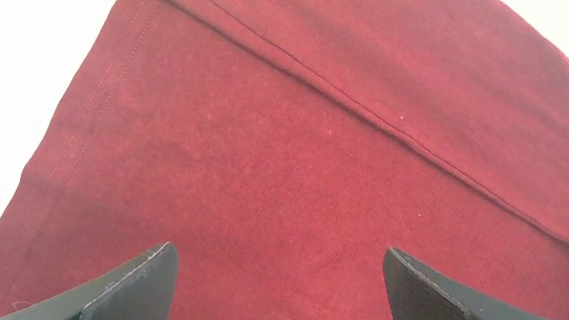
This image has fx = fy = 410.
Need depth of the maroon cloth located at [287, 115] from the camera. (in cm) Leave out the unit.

24.6

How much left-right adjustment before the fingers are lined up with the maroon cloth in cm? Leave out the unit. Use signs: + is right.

+0.5

